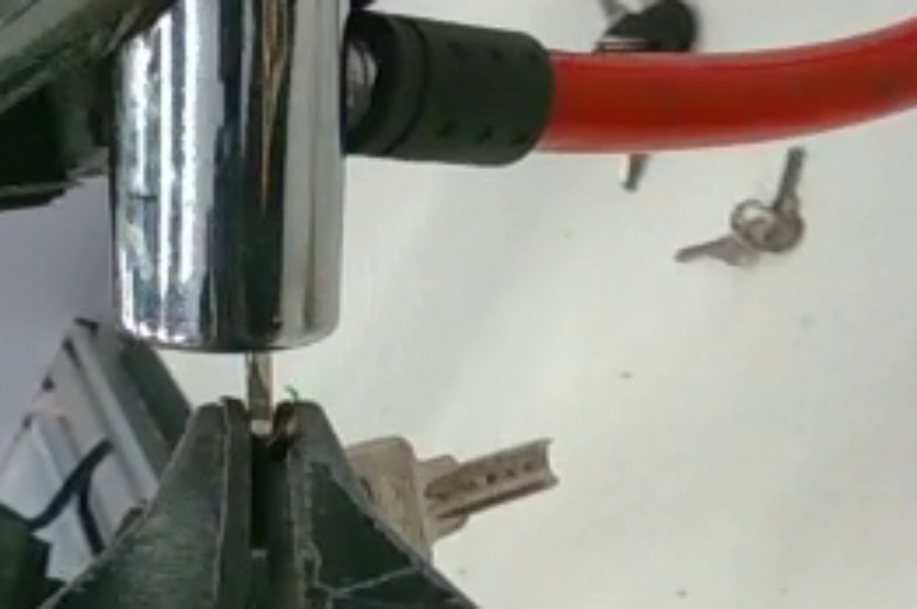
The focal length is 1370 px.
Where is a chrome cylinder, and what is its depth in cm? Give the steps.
Location: (222, 145)
Edges: (117, 149), (341, 155)
Span in the image = sqrt((341 - 117)^2 + (155 - 149)^2) = 224 px
Actual span ≈ 2.2 cm
Depth = focal length * actual span / span in the image = 1370 * 2.2 / 224 = 13.5 cm
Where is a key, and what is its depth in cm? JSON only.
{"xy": [264, 386], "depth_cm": 13.9}
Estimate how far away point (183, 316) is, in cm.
13.3
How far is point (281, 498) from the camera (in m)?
0.113
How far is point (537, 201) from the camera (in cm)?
50.7
